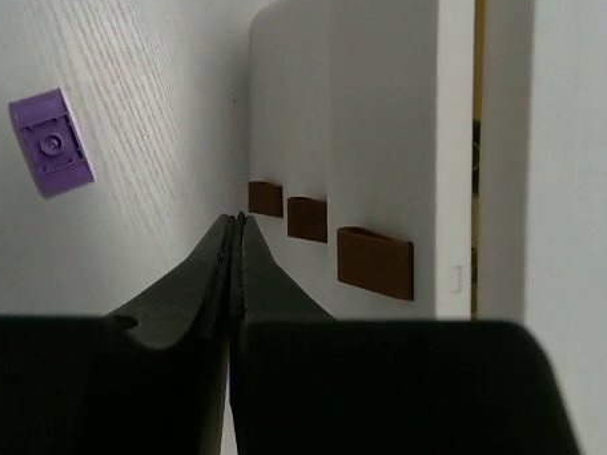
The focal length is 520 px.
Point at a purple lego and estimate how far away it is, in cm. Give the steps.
Position in the image: (40, 117)
Edges: (33, 97), (67, 189)
Apparent span = sqrt((67 - 33)**2 + (189 - 97)**2) = 98 px
Real span ~ 6.0 cm
Depth = focal length * real span / apparent span = 520 * 6.0 / 98 = 31.8 cm
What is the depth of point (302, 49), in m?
0.287
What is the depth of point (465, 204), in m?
0.144
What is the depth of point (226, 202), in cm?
37.6
